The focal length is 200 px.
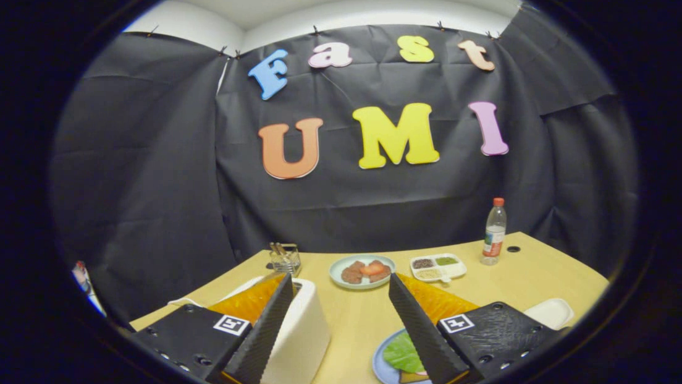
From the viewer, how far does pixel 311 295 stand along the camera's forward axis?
0.247m

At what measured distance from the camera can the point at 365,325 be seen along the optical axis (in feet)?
1.081

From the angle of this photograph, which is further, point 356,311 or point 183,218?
point 183,218

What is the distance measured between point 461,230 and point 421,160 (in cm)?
43.0

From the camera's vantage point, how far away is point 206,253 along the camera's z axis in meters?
0.747

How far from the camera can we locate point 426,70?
0.753m

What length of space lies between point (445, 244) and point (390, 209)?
34.2 cm

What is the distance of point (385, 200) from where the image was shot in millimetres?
854

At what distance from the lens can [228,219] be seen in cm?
90.6

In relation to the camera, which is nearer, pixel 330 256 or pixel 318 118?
pixel 330 256

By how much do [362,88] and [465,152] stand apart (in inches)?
23.28

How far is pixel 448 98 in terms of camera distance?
755 mm

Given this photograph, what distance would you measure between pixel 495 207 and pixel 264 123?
1.058m

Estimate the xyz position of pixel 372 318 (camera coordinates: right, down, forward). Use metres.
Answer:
(0.068, 0.324, 0.354)

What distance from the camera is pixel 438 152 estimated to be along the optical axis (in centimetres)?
79.9

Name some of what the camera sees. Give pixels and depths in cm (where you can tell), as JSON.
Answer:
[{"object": "blue plate", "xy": [384, 375]}, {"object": "divided dish", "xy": [438, 266], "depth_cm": 52.4}, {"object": "bread", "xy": [410, 376]}, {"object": "leafy greens", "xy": [401, 353]}, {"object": "wooden table", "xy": [521, 274]}, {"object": "bottle", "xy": [493, 232], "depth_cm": 44.8}]

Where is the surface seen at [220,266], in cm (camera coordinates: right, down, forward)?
(-61.9, 43.6, 80.8)
